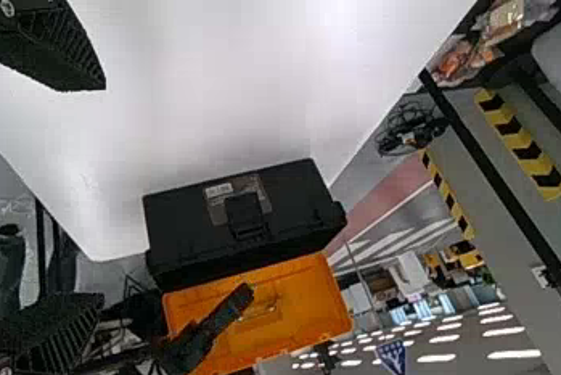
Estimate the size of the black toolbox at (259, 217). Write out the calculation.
Real span ≈ 32.4 cm
Opposite edges: (150, 245), (331, 200)
Apparent span = √((331 − 150)² + (245 − 200)²) = 187 px
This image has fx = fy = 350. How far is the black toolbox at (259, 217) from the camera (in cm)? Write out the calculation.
Depth = focal length × real span / apparent span = 350 × 32.4 / 187 = 60.6 cm
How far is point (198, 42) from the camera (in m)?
0.36
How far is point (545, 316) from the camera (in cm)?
204.9
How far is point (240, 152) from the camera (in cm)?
58.5
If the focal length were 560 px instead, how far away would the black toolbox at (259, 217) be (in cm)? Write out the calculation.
Depth = focal length × real span / apparent span = 560 × 32.4 / 187 = 97.0 cm
